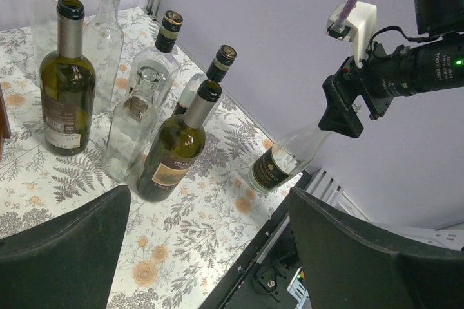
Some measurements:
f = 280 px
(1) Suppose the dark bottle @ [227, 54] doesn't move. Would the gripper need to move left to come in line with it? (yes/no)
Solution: no
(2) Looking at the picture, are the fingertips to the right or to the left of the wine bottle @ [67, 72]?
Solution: right
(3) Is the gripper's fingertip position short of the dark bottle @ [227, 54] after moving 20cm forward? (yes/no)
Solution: yes
